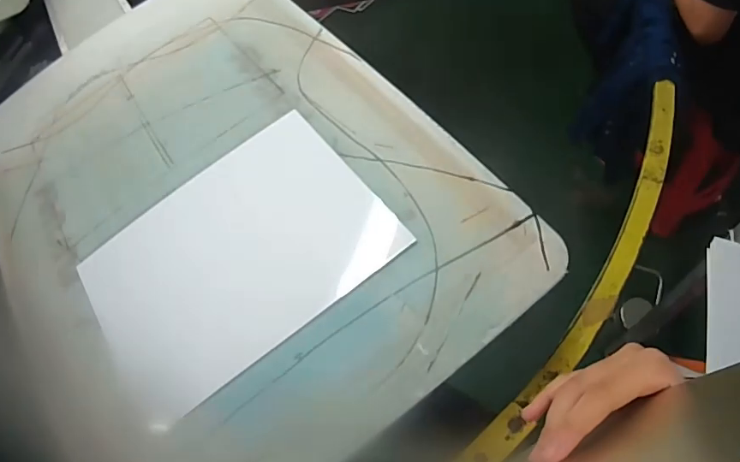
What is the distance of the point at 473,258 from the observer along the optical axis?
1.793 ft

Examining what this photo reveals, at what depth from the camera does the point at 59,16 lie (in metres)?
0.946

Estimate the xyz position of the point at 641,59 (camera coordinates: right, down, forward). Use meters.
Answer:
(0.556, -0.363, 0.949)

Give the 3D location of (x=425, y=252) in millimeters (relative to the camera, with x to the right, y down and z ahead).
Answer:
(59, 23, 555)

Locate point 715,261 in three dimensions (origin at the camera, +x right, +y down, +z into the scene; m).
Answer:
(0.470, 0.042, 0.607)

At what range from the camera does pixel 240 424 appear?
1.542ft

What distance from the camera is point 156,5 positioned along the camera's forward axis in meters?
0.863

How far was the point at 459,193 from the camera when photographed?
59.2 cm

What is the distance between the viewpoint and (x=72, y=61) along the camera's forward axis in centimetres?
83.5

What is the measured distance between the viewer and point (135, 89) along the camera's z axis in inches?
29.36

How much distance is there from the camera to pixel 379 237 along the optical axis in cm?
57.7

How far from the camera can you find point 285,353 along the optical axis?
0.524 meters
